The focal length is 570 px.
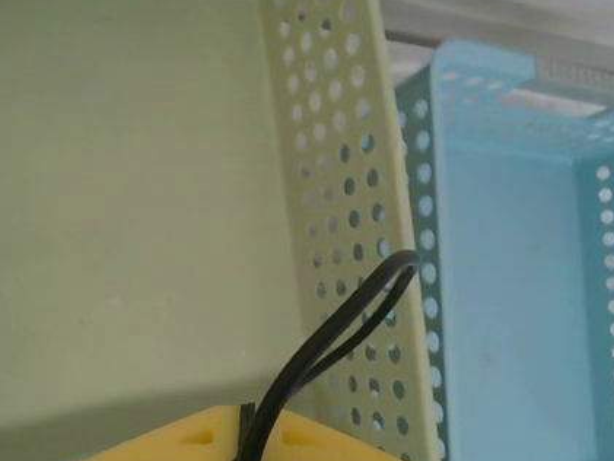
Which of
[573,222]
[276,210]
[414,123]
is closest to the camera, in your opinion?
[414,123]

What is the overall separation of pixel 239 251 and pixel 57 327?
0.306 ft

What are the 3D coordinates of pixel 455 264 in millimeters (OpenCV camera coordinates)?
(88, 21, 351)

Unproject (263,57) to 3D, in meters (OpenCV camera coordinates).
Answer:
(-0.023, -0.089, 0.300)

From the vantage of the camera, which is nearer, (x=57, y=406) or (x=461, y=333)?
(x=57, y=406)

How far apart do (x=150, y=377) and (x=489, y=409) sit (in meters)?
0.210

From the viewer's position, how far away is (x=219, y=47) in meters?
0.290

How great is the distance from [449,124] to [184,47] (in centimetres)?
15.2

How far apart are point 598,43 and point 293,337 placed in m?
0.362

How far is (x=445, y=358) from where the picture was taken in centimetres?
23.4

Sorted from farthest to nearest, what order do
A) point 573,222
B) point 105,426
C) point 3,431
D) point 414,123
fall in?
point 573,222, point 414,123, point 105,426, point 3,431

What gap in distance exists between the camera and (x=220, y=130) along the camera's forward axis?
0.285 meters

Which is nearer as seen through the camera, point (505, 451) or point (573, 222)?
point (505, 451)

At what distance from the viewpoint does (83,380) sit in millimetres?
234

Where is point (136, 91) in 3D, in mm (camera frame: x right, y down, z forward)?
(-81, -66, 266)

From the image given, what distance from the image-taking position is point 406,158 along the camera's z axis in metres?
0.272

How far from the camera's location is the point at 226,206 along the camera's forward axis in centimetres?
28.1

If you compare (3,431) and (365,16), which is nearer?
(3,431)

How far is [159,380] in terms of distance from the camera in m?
0.251

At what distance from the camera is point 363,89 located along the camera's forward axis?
0.820 ft

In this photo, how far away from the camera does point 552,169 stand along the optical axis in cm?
40.3

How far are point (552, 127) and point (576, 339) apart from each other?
14.3 centimetres

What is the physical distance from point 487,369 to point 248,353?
0.525 ft
